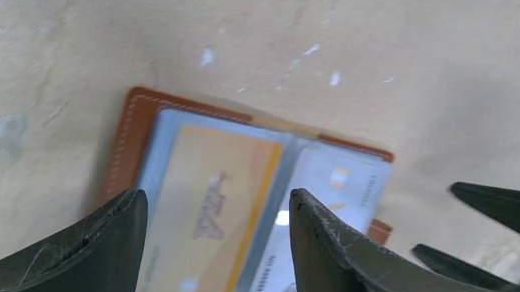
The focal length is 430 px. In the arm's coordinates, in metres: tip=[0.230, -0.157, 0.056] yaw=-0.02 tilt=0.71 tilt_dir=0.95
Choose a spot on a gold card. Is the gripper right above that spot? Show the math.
Gold card: pixel (222, 162)
Going straight down, the gripper lands at: (180, 163)
Gap right in the image ≈ 0.019 m
Gap up in the image ≈ -0.003 m
Image right, in the arm's axes = (cos(yaw), sin(yaw)) = (cos(-0.02), sin(-0.02)) = (1.000, -0.020)
Image up, in the arm's axes = (-sin(yaw), cos(yaw)) = (0.020, 1.000)
Move = gap right × image right + gap up × image up = 0.019 × (1.000, -0.020) + (-0.003) × (0.020, 1.000) = (0.019, -0.003) m
Target = tip + move = (0.230, -0.157) + (0.019, -0.003) = (0.249, -0.160) m
Distance to move = √(0.019² + (-0.003)²) = 0.019 m
Lined up (within 0.02 m)? 0.019 < 0.02, so yes
